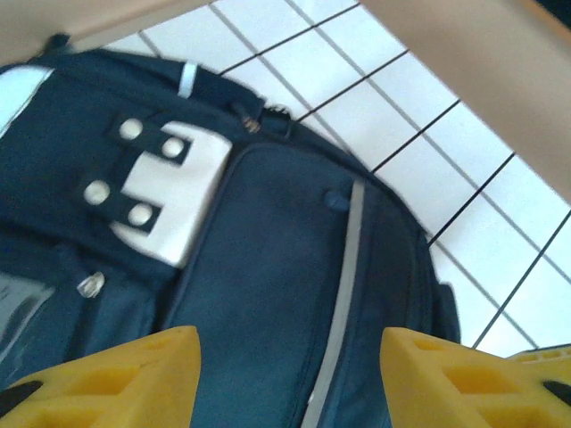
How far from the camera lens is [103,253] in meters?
0.237

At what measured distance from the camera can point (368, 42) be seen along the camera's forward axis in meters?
0.480

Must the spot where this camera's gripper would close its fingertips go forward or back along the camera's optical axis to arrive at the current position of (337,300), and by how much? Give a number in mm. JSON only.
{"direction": "forward", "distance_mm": 161}

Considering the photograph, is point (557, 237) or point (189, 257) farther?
point (557, 237)

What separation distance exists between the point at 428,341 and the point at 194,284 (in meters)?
0.196

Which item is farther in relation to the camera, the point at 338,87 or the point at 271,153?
the point at 338,87

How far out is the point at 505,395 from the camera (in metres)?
0.060

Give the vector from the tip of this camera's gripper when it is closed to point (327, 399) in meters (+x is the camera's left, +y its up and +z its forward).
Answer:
(-0.028, -0.088, 0.140)

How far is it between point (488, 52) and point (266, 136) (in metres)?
0.349

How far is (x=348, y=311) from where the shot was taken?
0.253 m

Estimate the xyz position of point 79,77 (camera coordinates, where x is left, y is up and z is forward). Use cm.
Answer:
(16.7, 11.4, 28.6)

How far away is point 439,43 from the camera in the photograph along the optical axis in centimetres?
49.8

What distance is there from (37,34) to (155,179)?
25.4cm

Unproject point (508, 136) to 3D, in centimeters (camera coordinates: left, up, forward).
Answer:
(-30.6, 10.8, 47.5)

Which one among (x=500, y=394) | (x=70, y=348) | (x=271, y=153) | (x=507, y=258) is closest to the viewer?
(x=500, y=394)

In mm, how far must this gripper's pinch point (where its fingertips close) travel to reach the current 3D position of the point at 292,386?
166

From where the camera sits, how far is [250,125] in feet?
1.050

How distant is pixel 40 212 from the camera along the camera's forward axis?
0.780 ft

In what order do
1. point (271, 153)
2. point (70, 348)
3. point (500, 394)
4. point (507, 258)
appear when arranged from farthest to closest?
1. point (507, 258)
2. point (271, 153)
3. point (70, 348)
4. point (500, 394)

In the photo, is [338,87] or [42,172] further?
[338,87]

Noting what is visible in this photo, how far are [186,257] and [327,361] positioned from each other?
123 mm

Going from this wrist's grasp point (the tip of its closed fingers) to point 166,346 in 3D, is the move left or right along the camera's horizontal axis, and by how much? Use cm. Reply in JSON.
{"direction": "left", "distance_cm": 2.7}

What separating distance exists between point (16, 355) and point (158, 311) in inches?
3.32

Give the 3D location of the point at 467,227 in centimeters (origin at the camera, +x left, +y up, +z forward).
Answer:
(-21.1, -1.3, 40.2)

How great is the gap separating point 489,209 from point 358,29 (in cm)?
29.5

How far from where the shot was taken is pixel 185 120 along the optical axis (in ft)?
0.960

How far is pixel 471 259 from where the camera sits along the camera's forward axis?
0.387m
